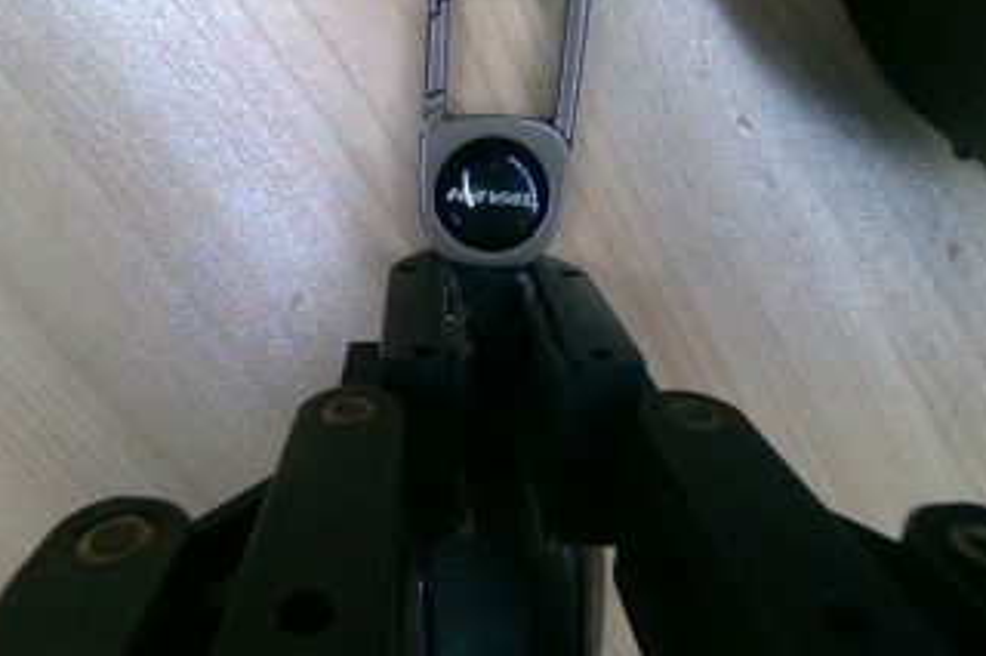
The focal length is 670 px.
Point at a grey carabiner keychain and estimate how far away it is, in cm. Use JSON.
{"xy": [500, 149], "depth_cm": 8.0}
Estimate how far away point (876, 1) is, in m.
0.083
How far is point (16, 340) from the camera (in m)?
0.111
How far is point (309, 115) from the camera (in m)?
0.099
